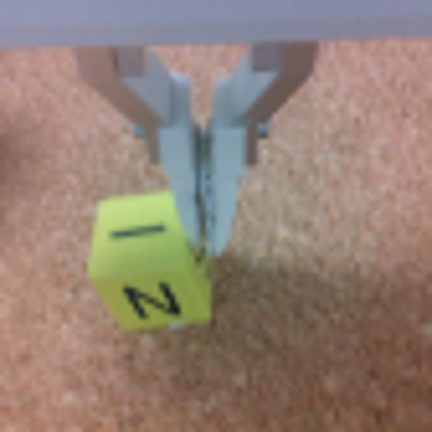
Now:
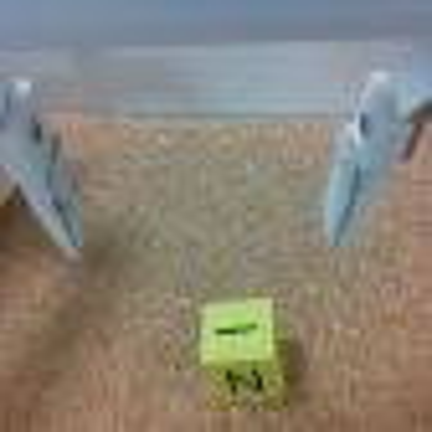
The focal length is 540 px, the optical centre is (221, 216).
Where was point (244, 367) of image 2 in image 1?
[149, 282]
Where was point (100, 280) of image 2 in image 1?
out of view
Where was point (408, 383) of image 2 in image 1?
[372, 298]
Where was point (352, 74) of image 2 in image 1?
out of view
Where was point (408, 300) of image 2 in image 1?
[377, 196]
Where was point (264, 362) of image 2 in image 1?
[173, 274]
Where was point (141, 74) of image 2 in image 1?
out of view
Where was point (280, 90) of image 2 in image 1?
out of view
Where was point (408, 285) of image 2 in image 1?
[378, 177]
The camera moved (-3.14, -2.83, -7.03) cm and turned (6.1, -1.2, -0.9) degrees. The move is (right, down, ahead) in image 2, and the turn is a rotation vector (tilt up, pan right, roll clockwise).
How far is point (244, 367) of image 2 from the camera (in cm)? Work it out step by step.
Same point in image 1: (149, 282)
Lens distortion: small
Without the rotation = (149, 282) rotated by (-6.1, 1.2, 0.9) degrees = (158, 340)
Disparity in x = 158 - 244 = -86 px
Pixels from centre = 158 - 221 = -63 px
Depth = (focal length × move right - pixels from centre × move ahead) / disparity = (540 × (-3.14) - (-63) × (-7.03)) / (-86) = (-1695.6 - 442.89) / (-86) = -2138.49 / (-86) = 24.9 cm
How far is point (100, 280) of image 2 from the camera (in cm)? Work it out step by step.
Same point in image 1: out of view, so can't triangulate
Depth ≈ 34.1 cm
